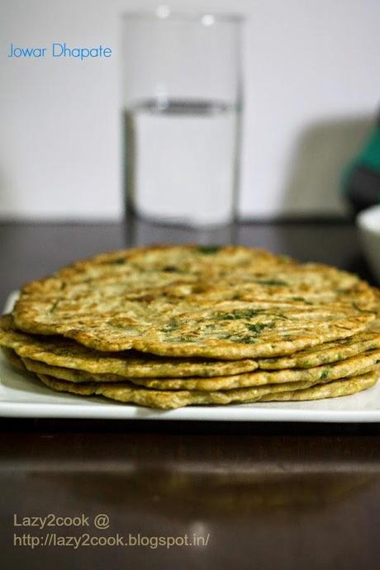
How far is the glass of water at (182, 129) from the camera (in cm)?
66.7
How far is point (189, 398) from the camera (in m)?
0.393
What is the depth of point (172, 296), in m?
0.447
